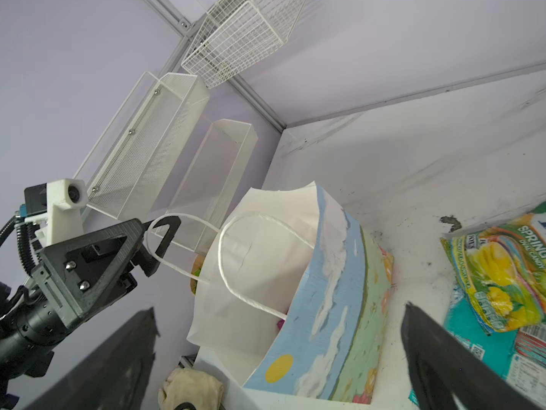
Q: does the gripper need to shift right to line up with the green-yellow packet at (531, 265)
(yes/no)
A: yes
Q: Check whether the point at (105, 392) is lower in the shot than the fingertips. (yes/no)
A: Yes.
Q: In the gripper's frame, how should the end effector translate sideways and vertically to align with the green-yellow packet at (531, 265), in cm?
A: Shift 30.3 centimetres right and 13.8 centimetres down.
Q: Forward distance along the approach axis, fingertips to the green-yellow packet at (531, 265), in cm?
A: 16.7 centimetres in the pointing direction.
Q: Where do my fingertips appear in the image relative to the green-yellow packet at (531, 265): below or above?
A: The fingertips appear below the green-yellow packet at (531, 265) in the image.
